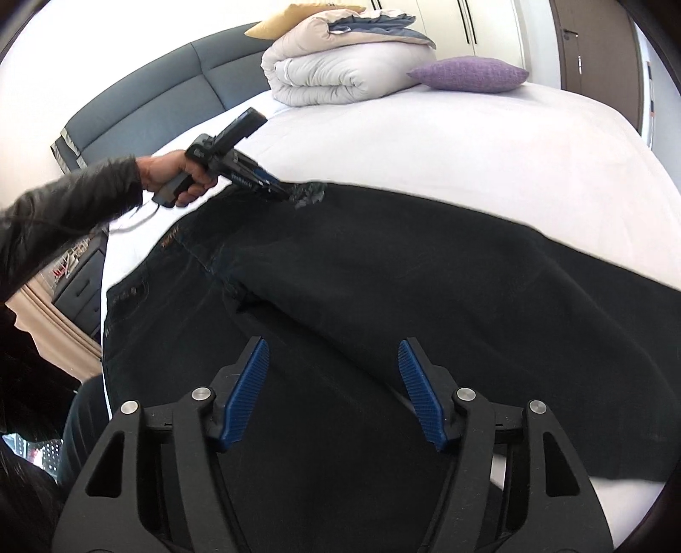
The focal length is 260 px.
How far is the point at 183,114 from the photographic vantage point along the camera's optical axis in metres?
1.283

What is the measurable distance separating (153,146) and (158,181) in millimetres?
1405

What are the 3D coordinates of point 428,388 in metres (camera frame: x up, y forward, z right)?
(-0.039, 0.082, 0.032)

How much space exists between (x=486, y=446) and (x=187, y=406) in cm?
8.9

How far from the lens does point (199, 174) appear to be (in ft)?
1.141

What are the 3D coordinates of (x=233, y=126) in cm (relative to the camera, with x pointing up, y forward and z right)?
(23.0, 33.4, -15.6)

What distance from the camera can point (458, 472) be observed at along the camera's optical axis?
0.046 meters

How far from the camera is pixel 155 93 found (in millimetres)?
1081

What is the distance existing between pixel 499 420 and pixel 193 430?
9.4cm

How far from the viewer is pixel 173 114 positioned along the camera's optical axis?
4.059 feet

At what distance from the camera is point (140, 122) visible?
1090 mm

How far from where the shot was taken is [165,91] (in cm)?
112.1

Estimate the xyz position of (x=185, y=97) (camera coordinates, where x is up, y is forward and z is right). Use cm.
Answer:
(120.3, 124.5, -100.6)

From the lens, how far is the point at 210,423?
65 millimetres

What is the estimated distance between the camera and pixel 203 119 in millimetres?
1393
